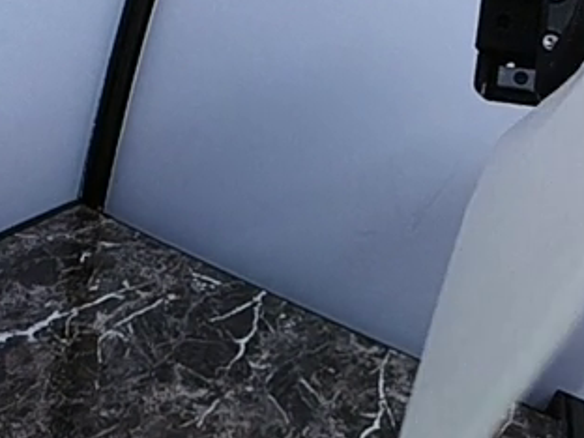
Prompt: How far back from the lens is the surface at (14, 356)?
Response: About 56 centimetres

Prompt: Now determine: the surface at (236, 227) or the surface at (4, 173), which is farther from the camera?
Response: The surface at (236, 227)

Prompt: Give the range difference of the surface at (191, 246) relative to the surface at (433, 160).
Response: About 16 centimetres

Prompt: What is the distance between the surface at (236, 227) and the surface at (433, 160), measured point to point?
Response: About 29 centimetres

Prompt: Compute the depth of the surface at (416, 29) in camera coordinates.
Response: About 74 centimetres

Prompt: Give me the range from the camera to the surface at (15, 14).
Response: About 65 centimetres

